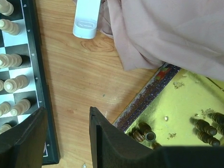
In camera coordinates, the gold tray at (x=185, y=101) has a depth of 0.305 m.
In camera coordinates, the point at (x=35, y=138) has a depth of 0.099 m.
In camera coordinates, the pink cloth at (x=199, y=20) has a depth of 0.185 m.
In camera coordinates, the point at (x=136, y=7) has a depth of 0.221 m.
